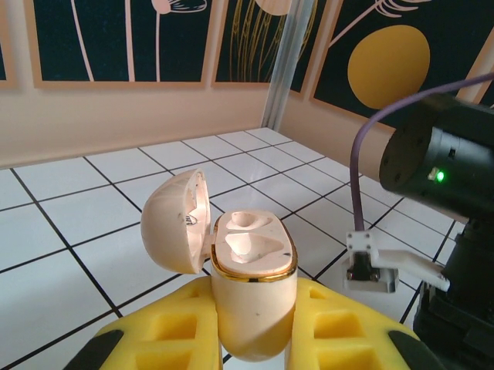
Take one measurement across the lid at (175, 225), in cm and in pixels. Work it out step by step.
Physical size ~ 2.7 cm
Edges: (175, 176), (175, 271)
Size in pixels = 271 - 176 = 95 px
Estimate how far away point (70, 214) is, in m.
0.376
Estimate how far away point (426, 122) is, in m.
0.189
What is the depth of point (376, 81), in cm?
70.4
